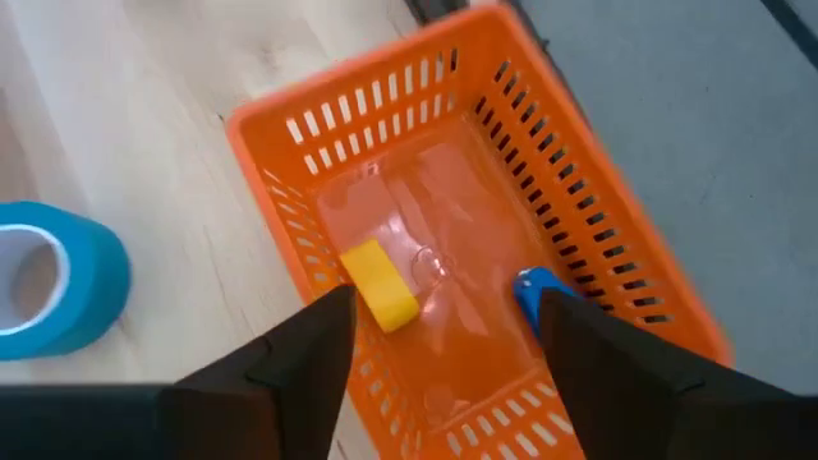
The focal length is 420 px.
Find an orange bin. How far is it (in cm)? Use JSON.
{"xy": [427, 151], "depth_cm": 19.9}
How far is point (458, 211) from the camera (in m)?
0.194
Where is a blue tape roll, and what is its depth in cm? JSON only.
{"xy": [74, 318], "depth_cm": 15.7}
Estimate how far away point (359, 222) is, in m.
0.191
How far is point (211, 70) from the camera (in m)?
0.206
